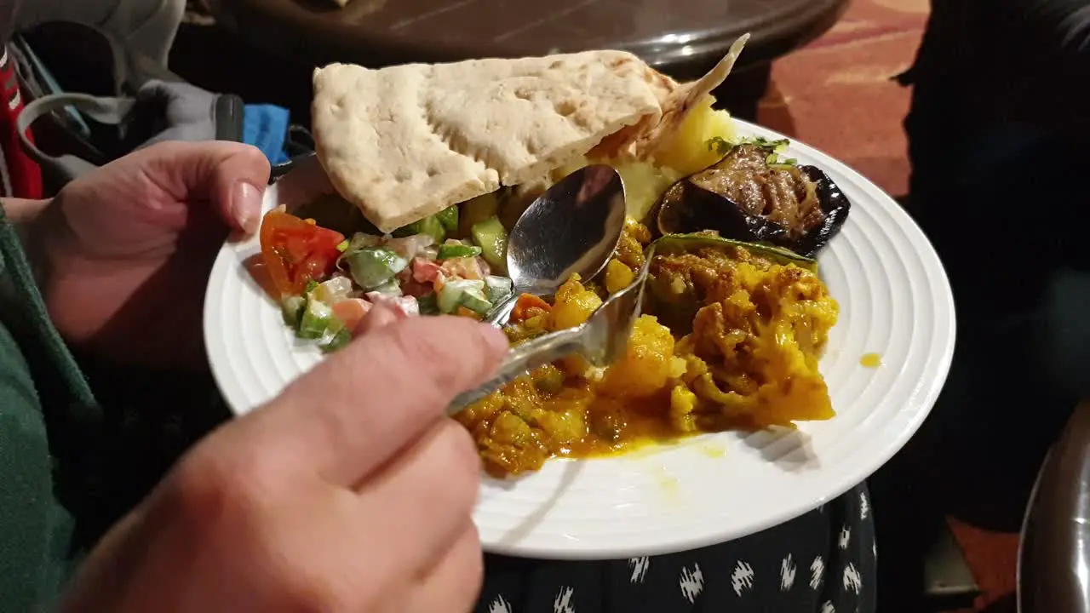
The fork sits 13.0 in from the camera.
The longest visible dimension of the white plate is 8.8 in.
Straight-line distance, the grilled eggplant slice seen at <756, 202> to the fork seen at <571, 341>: 6.1 in.
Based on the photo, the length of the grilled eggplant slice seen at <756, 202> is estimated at 2.9 in.
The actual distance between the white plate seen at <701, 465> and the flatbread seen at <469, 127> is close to 6.7 in.
